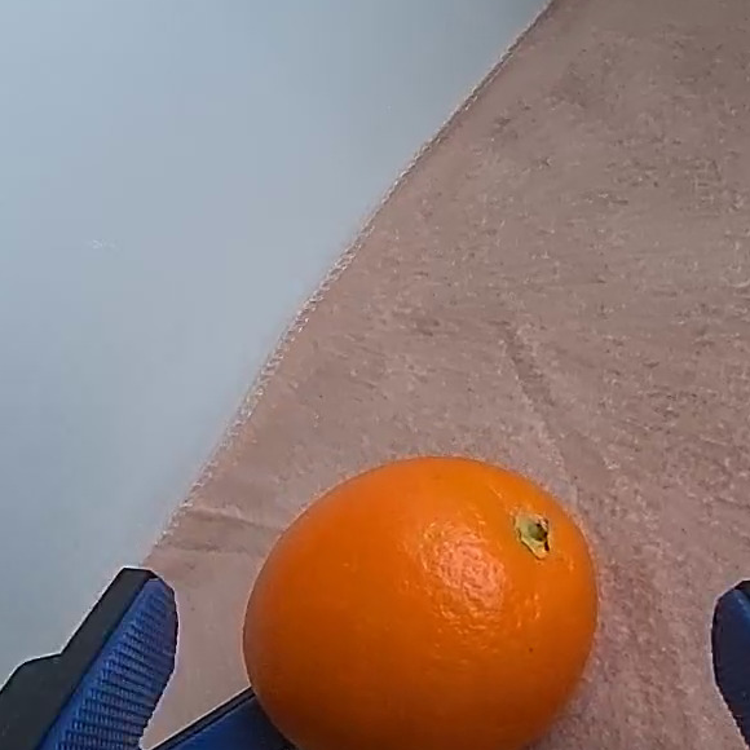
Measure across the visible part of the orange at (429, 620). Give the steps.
Actual size ≈ 6.5 cm
Opposite edges: (257, 575), (588, 663)
Size in the image = sqrt((588 - 257)^2 + (663 - 575)^2) = 342 px
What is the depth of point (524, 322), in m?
0.210
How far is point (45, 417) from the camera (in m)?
0.211
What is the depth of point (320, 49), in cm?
22.2
